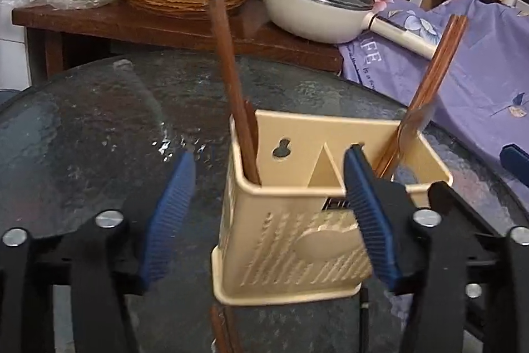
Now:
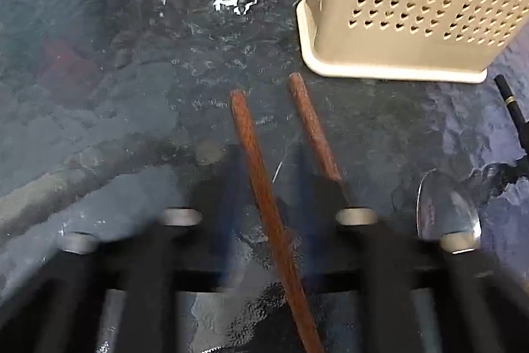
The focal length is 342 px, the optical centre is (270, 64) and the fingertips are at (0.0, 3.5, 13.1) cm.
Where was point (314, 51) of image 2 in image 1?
[221, 289]
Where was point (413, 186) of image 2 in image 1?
out of view
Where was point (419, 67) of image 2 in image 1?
[297, 295]
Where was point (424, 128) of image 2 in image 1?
[301, 334]
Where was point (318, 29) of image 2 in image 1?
[223, 275]
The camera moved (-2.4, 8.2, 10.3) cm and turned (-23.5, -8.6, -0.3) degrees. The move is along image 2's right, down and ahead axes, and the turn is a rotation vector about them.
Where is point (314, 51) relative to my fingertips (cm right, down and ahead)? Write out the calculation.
Same point in image 1: (221, 289)
Lens distortion: too large to triangulate
Estimated depth ~ 18.7 cm
Right of the camera = (x - centre x) * depth / focal length = (314 - 270) * 18.7 / 342 = 2.4 cm
Down from the camera = (y - centre y) * depth / focal length = (51 - 64) * 18.7 / 342 = -0.7 cm
Offset = (right, down, depth) - fingertips = (2.4, -0.7, 18.7) - (0.0, 3.5, 13.1) = (2.4, -4.2, 5.6) cm
Between the fingers? no
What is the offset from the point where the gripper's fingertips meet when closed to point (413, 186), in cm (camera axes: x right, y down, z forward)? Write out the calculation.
Same point in image 1: out of view, so can't triangulate
Estimated depth ~ 15.2 cm
Right of the camera ~ 7.1 cm
Down from the camera ~ 6.1 cm
Offset = (right, down, depth) - fingertips = (7.1, 6.1, 15.2) - (0.0, 3.5, 13.1) = (7.1, 2.6, 2.1) cm
Between the fingers? no
